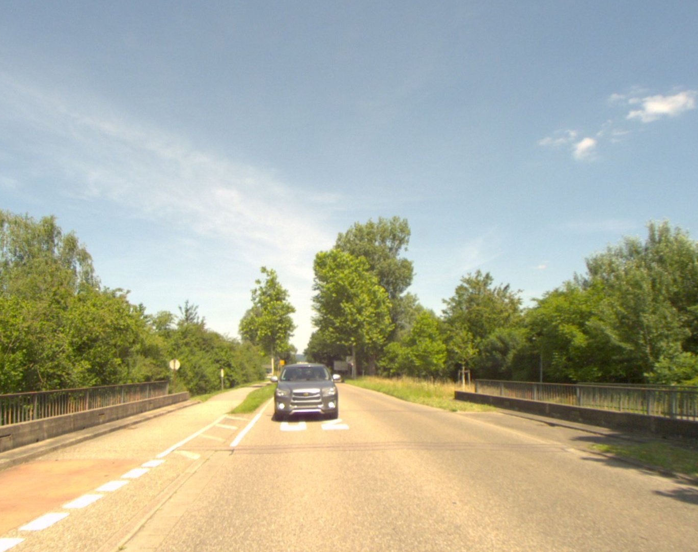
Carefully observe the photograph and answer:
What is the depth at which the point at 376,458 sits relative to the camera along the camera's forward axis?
777cm

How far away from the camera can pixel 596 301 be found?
101 ft

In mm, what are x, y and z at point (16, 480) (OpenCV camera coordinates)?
(-4992, 2990, 6012)

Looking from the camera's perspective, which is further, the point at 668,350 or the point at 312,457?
the point at 668,350

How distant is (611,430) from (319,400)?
6.99 meters

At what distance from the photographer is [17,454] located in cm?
727

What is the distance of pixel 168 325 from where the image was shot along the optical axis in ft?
104

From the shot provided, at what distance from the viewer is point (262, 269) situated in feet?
141

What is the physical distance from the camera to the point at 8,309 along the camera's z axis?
17.7 m

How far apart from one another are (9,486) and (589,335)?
30.2 m

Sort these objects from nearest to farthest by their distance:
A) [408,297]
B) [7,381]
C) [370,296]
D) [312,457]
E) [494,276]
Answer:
[312,457], [7,381], [370,296], [494,276], [408,297]

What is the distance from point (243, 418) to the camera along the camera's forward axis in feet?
44.8

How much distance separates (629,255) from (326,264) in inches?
1149

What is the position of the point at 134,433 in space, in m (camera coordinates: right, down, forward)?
(-5.59, 4.00, 10.96)

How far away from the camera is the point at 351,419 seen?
43.7ft

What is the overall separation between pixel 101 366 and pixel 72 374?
6.99ft

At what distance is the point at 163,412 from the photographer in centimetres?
1528

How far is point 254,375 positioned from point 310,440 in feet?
178

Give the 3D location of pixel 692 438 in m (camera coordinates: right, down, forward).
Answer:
(6.11, 2.95, 8.61)

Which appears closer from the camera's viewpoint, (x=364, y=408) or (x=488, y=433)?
(x=488, y=433)

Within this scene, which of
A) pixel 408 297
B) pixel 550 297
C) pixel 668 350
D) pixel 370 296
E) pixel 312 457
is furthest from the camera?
pixel 408 297

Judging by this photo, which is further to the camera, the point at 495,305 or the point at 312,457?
the point at 495,305

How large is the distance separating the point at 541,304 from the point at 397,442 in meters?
30.8
